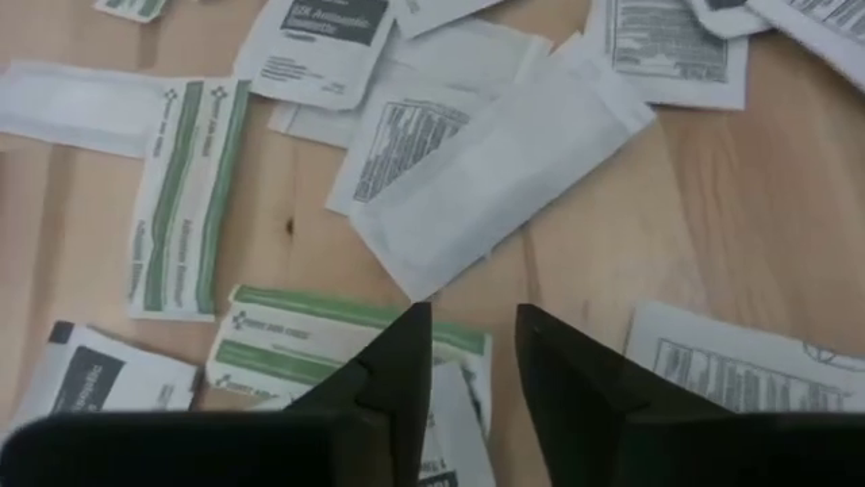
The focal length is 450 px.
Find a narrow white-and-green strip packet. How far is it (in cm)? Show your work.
Pixel: (193, 149)
Opposite edges: (166, 318), (203, 80)
Size in pixels = sqrt((203 - 166)^2 + (318 - 80)^2) = 241 px
Physical size ≈ 8.3 cm
Depth = focal length * physical size / size in pixels = 450 * 8.3 / 241 = 15.5 cm
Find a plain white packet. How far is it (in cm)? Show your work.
Pixel: (569, 115)
Opposite edges: (380, 260), (618, 76)
Size in pixels = sqrt((618 - 380)^2 + (260 - 76)^2) = 301 px
Physical size ≈ 8.9 cm
Depth = focal length * physical size / size in pixels = 450 * 8.9 / 301 = 13.3 cm
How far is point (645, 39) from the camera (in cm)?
13.4
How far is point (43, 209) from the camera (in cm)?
15.6
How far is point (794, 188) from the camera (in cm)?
11.7
